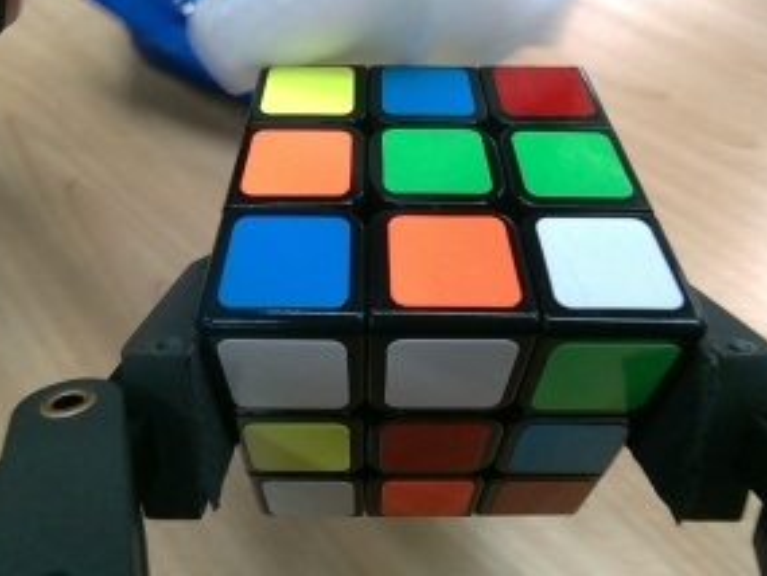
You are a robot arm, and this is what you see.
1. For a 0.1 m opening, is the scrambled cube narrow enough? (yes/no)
yes
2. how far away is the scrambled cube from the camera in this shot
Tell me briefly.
I'd say 0.074 m.
